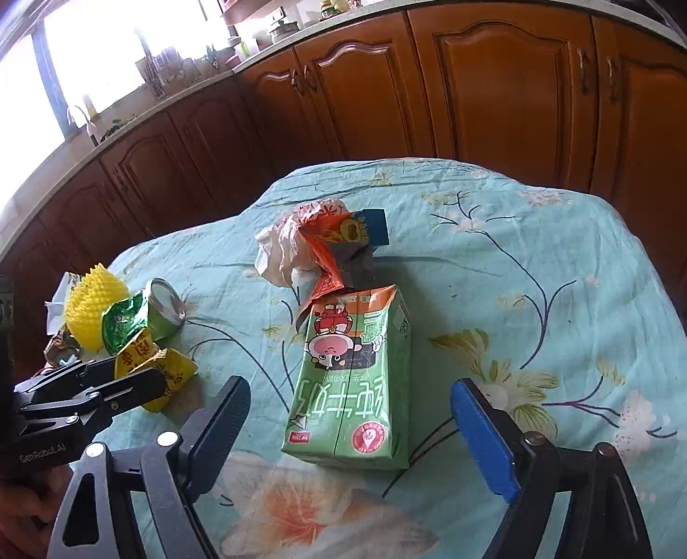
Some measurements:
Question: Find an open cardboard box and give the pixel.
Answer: The camera can't see the open cardboard box from here.

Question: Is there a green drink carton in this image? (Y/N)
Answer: Y.

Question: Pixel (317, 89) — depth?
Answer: 33.5 inches.

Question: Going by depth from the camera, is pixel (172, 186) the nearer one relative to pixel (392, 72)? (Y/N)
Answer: N.

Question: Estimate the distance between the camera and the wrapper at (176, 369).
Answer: 6.5 inches.

